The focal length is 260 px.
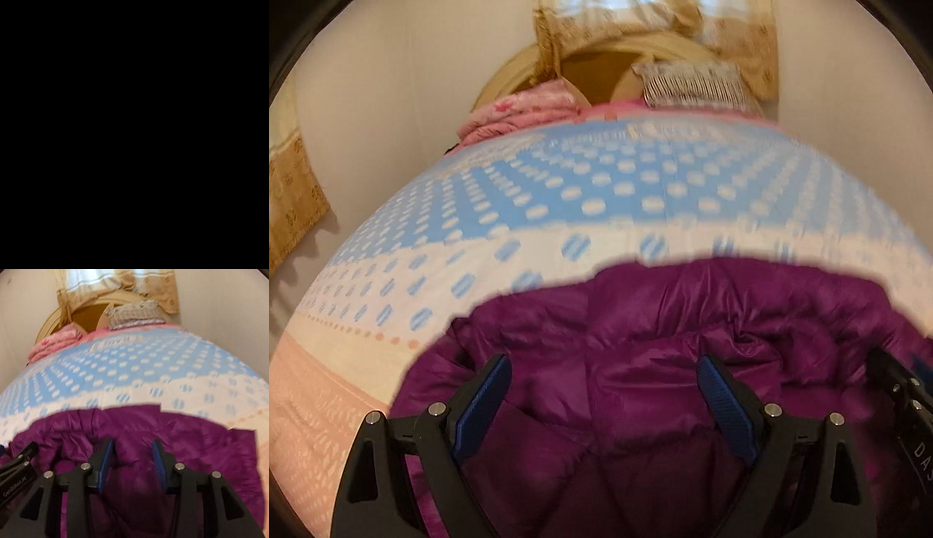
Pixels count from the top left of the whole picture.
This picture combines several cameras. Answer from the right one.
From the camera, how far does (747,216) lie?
0.25m

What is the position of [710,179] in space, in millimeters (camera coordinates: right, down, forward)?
(156, -150, 322)

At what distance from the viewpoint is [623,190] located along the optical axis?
1.029 ft

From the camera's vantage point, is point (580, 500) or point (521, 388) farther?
point (521, 388)

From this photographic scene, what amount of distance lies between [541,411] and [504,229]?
0.734 feet

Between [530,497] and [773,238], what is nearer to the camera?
[530,497]

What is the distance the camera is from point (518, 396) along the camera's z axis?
12.2 cm

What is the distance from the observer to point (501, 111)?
82.9cm

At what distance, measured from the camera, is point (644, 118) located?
28.70 inches

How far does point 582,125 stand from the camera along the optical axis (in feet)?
2.39

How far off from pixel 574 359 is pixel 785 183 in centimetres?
41.8

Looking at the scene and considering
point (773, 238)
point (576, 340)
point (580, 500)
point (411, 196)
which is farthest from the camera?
point (411, 196)

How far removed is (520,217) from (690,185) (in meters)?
0.23

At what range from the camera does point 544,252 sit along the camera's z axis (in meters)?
0.24

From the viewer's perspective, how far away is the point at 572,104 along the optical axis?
88.8 centimetres

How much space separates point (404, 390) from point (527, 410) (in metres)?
0.08

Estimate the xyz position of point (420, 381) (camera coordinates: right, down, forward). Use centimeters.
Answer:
(-11.0, 5.9, 11.8)

